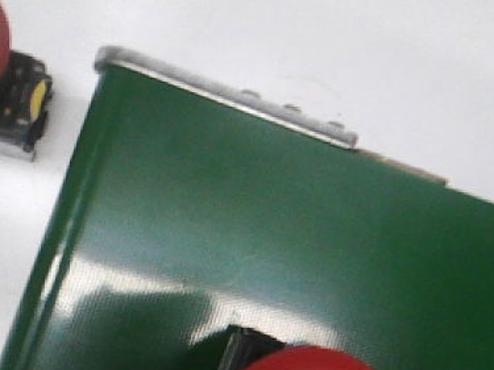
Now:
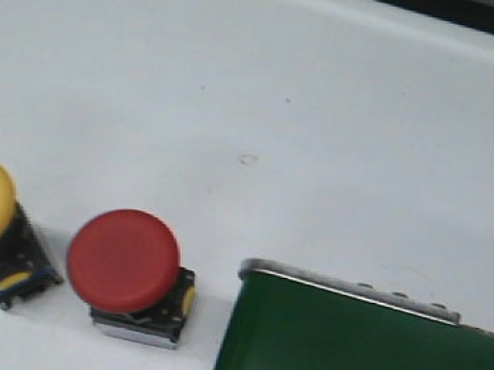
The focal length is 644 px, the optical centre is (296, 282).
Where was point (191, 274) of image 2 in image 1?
[40, 65]
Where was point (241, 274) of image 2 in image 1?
[97, 67]
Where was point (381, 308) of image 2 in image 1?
[264, 123]
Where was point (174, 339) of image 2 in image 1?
[28, 148]
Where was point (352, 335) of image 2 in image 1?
[229, 153]
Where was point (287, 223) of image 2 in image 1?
[176, 13]
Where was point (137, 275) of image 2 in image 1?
out of view
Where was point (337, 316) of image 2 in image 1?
[212, 130]
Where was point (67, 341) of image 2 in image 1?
out of view
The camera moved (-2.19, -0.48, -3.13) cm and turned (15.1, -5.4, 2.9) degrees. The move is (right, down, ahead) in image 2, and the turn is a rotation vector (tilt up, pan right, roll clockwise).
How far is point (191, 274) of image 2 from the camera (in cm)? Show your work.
In image 1: (40, 65)
Lens distortion: small
With the camera's turn undone = (40, 65) rotated by (-15.1, 5.4, -2.9) degrees = (113, 257)
Parallax in x = 113 - 191 = -78 px
Pixels from centre = 113 - 296 = -183 px
Depth = (focal length · move right - pixels from centre · move ahead) / parallax = (644 · (-2.19) - (-183) · (-3.13)) / (-78) = (-1410.36 - 572.79) / (-78) = -1983.15 / (-78) = 25.4 cm
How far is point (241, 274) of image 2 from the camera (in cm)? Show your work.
In image 1: (97, 67)
Lens distortion: small
With the camera's turn undone = (97, 67) rotated by (-15.1, 5.4, -2.9) degrees = (164, 255)
Parallax in x = 164 - 241 = -77 px
Pixels from centre = 164 - 296 = -132 px
Depth = (focal length · move right - pixels from centre · move ahead) / parallax = (644 · (-2.19) - (-132) · (-3.13)) / (-77) = (-1410.36 - 413.16) / (-77) = -1823.52 / (-77) = 23.7 cm
